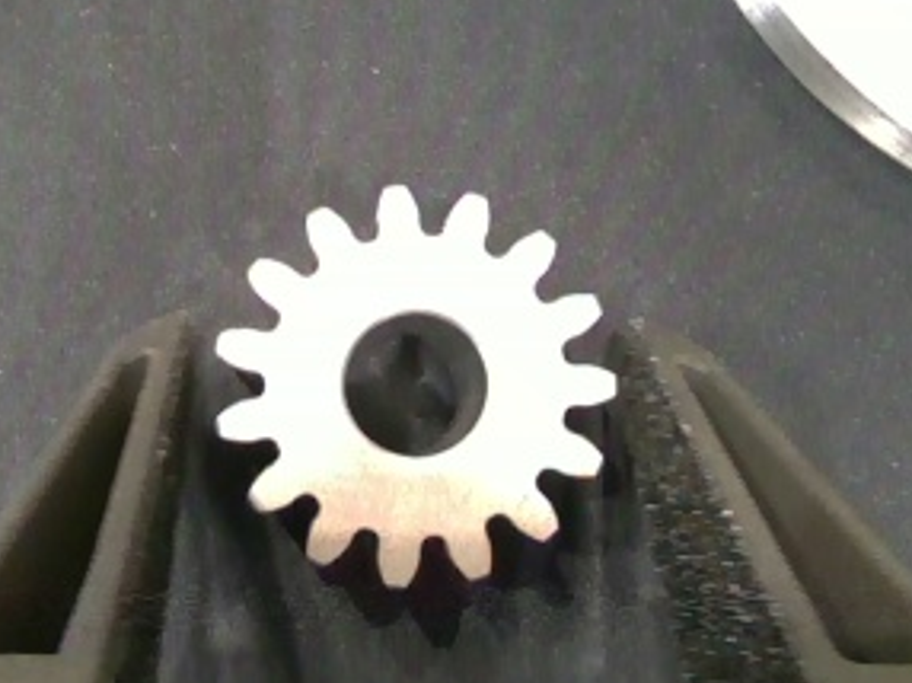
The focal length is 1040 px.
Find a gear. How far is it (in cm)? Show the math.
Position in the image: (416, 282)
Edges: (416, 202), (416, 572)
Apparent span = 572 − 202 = 370 px
Physical span ≈ 3.8 cm
Distance from the camera = focal length × physical span ÷ apparent span = 1040 × 3.8 ÷ 370 = 10.7 cm
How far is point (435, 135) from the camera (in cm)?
13.6
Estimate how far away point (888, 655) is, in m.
0.08
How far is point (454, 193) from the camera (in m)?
0.14
